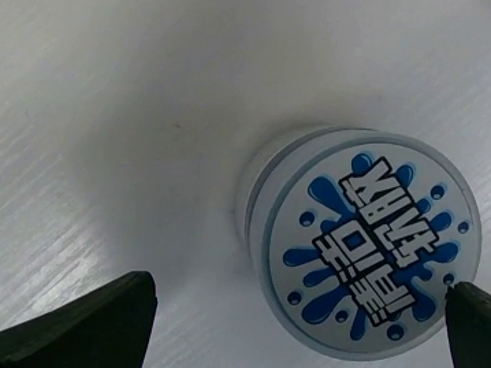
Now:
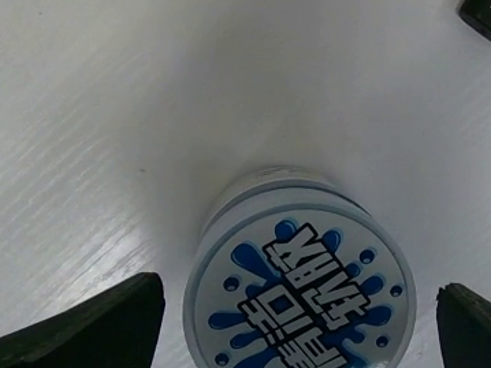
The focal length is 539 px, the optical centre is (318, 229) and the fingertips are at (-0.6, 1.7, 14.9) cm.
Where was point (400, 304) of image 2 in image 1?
[466, 241]
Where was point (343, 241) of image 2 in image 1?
[416, 176]
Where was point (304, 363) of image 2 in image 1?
[374, 301]
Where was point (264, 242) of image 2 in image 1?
[340, 176]
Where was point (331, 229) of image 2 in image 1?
[405, 163]
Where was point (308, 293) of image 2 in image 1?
[380, 229]
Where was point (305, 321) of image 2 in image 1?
[377, 258]
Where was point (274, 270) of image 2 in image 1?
[349, 204]
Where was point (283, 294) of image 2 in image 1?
[357, 230]
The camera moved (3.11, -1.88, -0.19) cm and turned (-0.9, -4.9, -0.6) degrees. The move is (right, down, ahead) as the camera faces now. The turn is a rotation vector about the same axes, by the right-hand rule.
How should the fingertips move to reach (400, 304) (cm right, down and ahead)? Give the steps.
Match in image 1: (466, 241)
Lens distortion: small
With the camera's turn undone = (466, 241) rotated by (0.9, 4.9, 0.6) degrees = (517, 235)
Disparity in x = 517 - 400 = 117 px
Pixels from centre = 517 - 318 = 199 px
Depth = (focal length * move right - pixels from centre * move ahead) / disparity = (539 * 3.11 - 199 * (-0.19)) / 117 = (1676.29 - (-37.81)) / 117 = 1714.1 / 117 = 14.7 cm
Right of the camera = (x - centre x) * depth / focal length = (400 - 318) * 14.7 / 539 = 2.2 cm
Down from the camera = (y - centre y) * depth / focal length = (304 - 229) * 14.7 / 539 = 2.0 cm
From the fingertips = (right, down, depth) - fingertips = (2.2, 2.0, 14.7) - (-0.6, 1.7, 14.9) = (2.8, 0.3, -0.2) cm
Between the fingers? maybe
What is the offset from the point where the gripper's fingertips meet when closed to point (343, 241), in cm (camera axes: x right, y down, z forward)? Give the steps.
Match in image 1: (416, 176)
Lens distortion: small
With the camera's turn undone = (416, 176) rotated by (0.9, 4.9, 0.6) degrees = (465, 168)
Disparity in x = 465 - 343 = 122 px
Pixels from centre = 465 - 318 = 147 px
Depth = (focal length * move right - pixels from centre * move ahead) / disparity = (539 * 3.11 - 147 * (-0.19)) / 122 = (1676.29 - (-27.93)) / 122 = 1704.22 / 122 = 14.0 cm
Right of the camera = (x - centre x) * depth / focal length = (343 - 318) * 14.0 / 539 = 0.6 cm
Down from the camera = (y - centre y) * depth / focal length = (241 - 229) * 14.0 / 539 = 0.3 cm
From the fingertips = (right, down, depth) - fingertips = (0.6, 0.3, 14.0) - (-0.6, 1.7, 14.9) = (1.2, -1.4, -0.9) cm
Between the fingers? maybe
